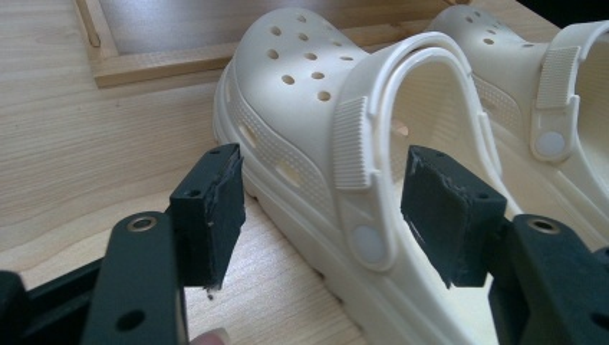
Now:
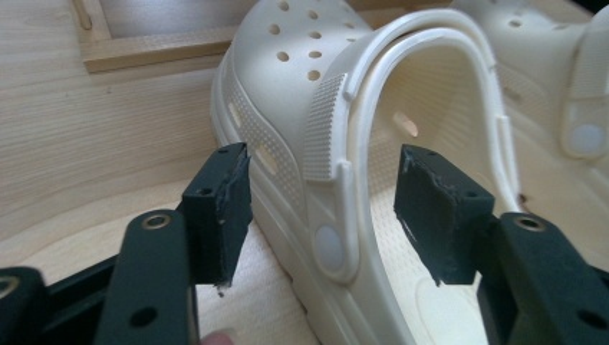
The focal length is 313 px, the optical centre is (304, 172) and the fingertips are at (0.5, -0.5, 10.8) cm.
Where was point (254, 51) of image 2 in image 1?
[258, 74]
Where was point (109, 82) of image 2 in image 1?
[118, 96]
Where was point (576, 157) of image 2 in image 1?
[544, 160]
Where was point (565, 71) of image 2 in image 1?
[532, 84]
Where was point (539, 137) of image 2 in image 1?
[512, 143]
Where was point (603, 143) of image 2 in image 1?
[565, 147]
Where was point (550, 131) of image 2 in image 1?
[521, 137]
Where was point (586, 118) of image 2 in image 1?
[551, 126]
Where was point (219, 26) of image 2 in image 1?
[218, 43]
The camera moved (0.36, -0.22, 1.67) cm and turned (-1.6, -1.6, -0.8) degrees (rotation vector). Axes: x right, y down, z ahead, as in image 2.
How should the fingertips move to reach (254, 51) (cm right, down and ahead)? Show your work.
In image 1: (258, 74)
Lens distortion: small, but the point shifts too little to triangulate reliably
Depth ≈ 16.0 cm
Right of the camera = (x - centre x) × depth / focal length = (254 - 304) × 16.0 / 313 = -2.6 cm
Down from the camera = (y - centre y) × depth / focal length = (51 - 172) × 16.0 / 313 = -6.2 cm
Offset = (right, down, depth) - fingertips = (-2.6, -6.2, 16.0) - (0.5, -0.5, 10.8) = (-3.1, -5.7, 5.2) cm
Between the fingers? no
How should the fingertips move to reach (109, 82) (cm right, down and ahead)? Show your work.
In image 1: (118, 96)
Lens distortion: small
Without the rotation = (118, 96) rotated by (1.6, 1.6, 0.8) degrees = (129, 85)
Disparity in x = 129 - 109 = 20 px
Pixels from centre = 129 - 304 = -175 px
Depth = (focal length × move right - pixels from centre × move ahead) / disparity = (313 × 0.36 - (-175) × 1.67) / 20 = (112.68 - (-292.25)) / 20 = 404.93 / 20 = 20.2 cm
Right of the camera = (x - centre x) × depth / focal length = (109 - 304) × 20.2 / 313 = -12.6 cm
Down from the camera = (y - centre y) × depth / focal length = (82 - 172) × 20.2 / 313 = -5.8 cm
Offset = (right, down, depth) - fingertips = (-12.6, -5.8, 20.2) - (0.5, -0.5, 10.8) = (-13.1, -5.3, 9.4) cm
Between the fingers? no
